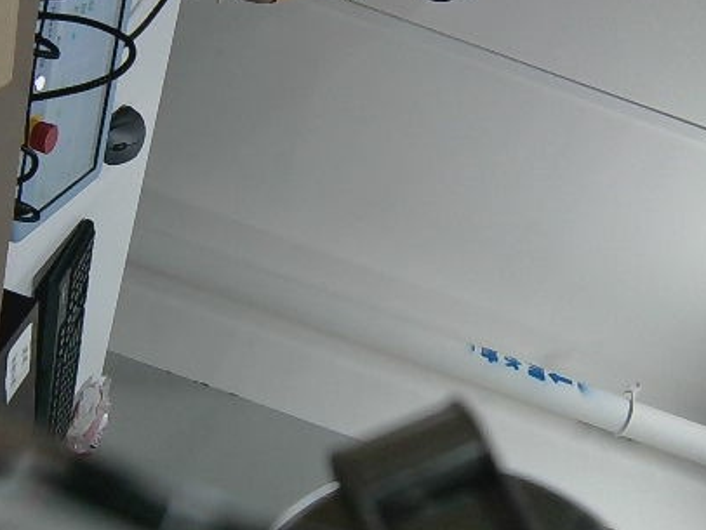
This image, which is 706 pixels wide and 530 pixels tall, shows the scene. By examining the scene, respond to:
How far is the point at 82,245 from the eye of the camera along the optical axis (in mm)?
1044

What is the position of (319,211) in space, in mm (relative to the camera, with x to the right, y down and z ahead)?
(-108, -172, 2553)

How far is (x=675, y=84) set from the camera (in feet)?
7.641

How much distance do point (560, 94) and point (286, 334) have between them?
1.107 m

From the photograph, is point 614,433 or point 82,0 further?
point 614,433

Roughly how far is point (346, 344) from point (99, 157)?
1699 mm

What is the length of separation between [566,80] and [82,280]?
1704mm

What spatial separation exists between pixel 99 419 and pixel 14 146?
3.289ft

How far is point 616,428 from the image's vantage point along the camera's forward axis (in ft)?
8.231

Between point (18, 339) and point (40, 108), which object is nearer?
point (40, 108)

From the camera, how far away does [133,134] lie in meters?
1.064

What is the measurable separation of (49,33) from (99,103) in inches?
7.50

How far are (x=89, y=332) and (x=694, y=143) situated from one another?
1.838 meters

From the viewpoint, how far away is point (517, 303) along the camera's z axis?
2590mm

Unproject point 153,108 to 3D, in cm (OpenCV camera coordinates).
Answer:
(-30.7, -24.2, 122.7)

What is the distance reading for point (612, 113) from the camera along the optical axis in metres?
2.373

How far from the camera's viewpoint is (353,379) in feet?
8.164

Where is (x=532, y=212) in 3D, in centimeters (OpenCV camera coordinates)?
(55.3, -16.1, 248.9)

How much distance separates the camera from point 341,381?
8.114ft

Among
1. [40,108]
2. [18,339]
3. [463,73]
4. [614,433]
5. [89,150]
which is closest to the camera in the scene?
[40,108]

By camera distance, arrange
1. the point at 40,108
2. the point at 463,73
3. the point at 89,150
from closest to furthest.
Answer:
the point at 40,108
the point at 89,150
the point at 463,73

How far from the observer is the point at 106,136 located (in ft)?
3.073

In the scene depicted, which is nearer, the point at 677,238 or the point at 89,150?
the point at 89,150
